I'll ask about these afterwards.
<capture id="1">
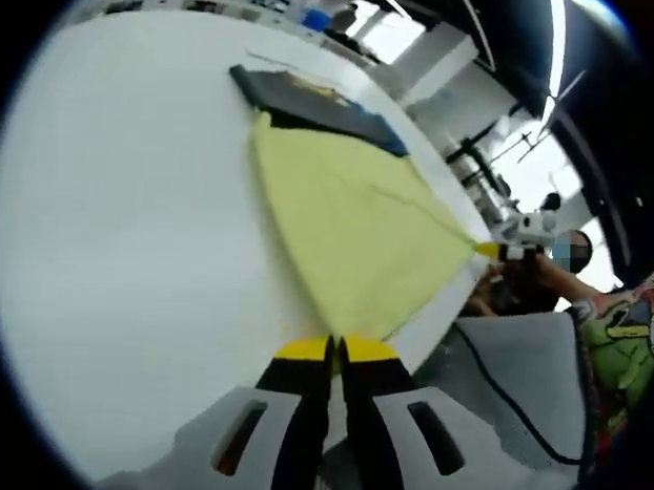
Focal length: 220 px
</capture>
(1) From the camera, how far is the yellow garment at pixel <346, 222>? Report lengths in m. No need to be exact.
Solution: 0.20 m
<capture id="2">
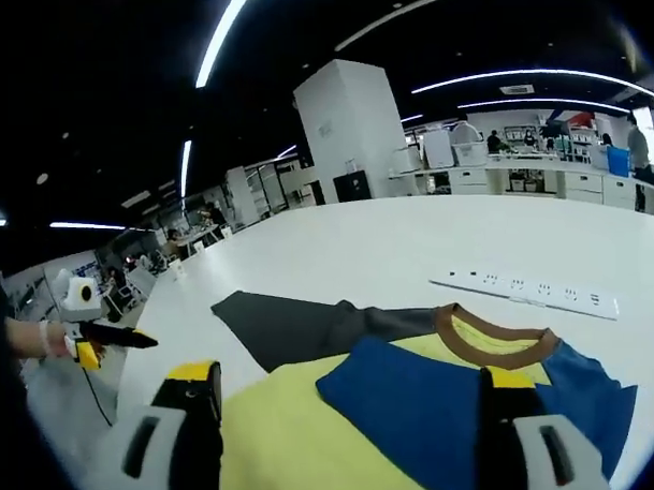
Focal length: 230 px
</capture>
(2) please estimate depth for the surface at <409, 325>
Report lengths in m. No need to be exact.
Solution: 0.24 m
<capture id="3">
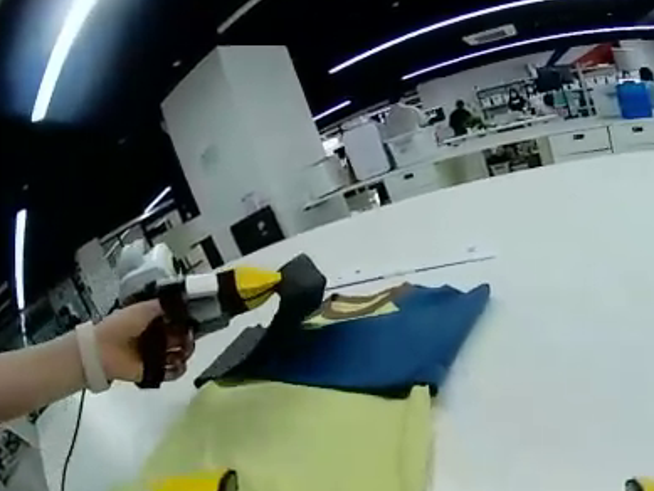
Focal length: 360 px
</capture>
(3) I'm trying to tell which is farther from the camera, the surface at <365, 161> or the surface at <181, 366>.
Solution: the surface at <365, 161>
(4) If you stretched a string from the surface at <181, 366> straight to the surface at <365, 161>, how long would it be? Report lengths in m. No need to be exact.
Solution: 2.36 m
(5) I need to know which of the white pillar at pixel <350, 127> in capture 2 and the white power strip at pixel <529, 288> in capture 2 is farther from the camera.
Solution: the white pillar
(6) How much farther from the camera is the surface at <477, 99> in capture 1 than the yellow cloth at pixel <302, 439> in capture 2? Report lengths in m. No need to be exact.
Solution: 2.89 m
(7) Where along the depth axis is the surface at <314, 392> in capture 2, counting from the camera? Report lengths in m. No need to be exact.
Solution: 0.19 m
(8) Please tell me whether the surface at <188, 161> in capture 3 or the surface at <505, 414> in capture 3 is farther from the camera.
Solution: the surface at <188, 161> in capture 3
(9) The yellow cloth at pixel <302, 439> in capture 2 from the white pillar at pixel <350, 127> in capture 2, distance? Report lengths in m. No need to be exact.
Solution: 2.83 m
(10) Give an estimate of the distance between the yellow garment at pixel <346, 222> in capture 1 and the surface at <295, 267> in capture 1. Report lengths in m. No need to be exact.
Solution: 0.07 m
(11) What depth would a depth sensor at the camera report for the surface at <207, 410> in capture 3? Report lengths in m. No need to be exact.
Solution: 0.37 m
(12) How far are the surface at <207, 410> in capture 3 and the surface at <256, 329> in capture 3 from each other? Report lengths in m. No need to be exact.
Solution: 0.20 m
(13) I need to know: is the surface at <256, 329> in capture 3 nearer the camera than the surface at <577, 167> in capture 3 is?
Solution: yes
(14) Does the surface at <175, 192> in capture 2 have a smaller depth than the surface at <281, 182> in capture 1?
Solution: no
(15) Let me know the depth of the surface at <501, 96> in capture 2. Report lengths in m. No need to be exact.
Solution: 3.46 m
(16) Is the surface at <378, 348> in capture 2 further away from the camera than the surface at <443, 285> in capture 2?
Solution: no
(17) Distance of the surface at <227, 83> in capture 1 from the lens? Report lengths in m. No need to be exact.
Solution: 0.21 m
